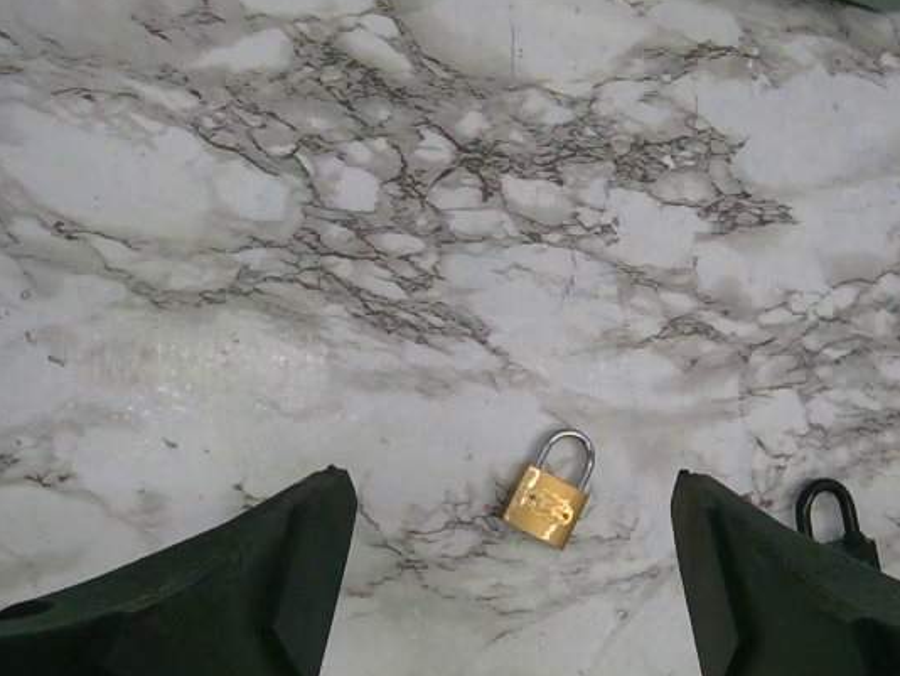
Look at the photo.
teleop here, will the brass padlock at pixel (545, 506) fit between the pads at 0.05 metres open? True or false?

True.

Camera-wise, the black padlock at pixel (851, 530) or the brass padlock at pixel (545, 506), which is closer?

The brass padlock.

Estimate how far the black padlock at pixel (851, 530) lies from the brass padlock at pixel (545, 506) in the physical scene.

Approx. 0.195 metres.

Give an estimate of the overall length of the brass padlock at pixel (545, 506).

Approx. 0.059 metres.

